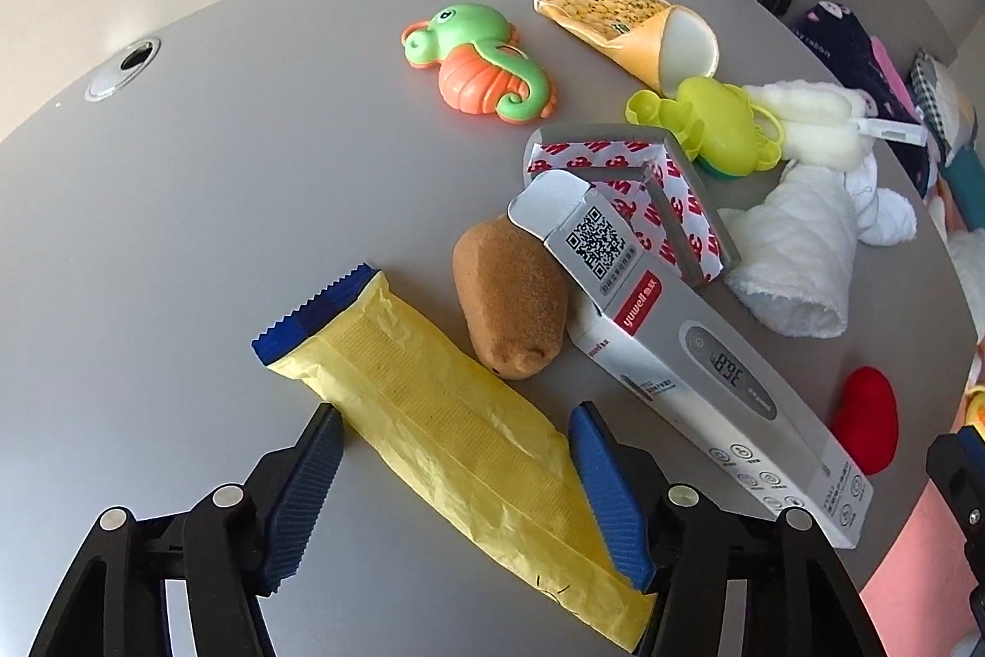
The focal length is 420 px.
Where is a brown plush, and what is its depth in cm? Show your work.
Location: (511, 287)
Endpoints: (492, 219), (537, 371)
Apparent span = sqrt((537 - 492)^2 + (371 - 219)^2) = 159 px
Actual span: about 4.1 cm
Depth = focal length * actual span / apparent span = 420 * 4.1 / 159 = 10.8 cm
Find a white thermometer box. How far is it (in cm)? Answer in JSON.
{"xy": [648, 330], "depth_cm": 10.9}
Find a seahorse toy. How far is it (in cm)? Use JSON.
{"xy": [484, 76], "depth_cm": 14.8}
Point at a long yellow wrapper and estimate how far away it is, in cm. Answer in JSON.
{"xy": [465, 442], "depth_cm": 10.6}
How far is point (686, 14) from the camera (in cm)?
14.8
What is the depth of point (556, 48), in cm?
18.8
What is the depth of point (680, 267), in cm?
13.3
